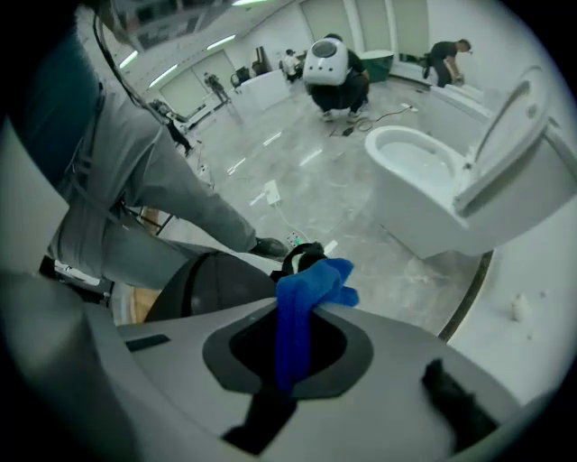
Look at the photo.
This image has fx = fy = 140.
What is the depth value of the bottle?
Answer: I can't see the bottle here.
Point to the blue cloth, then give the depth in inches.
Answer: (x=305, y=302), 3.2 in
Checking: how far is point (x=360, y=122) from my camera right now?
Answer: 55.9 in
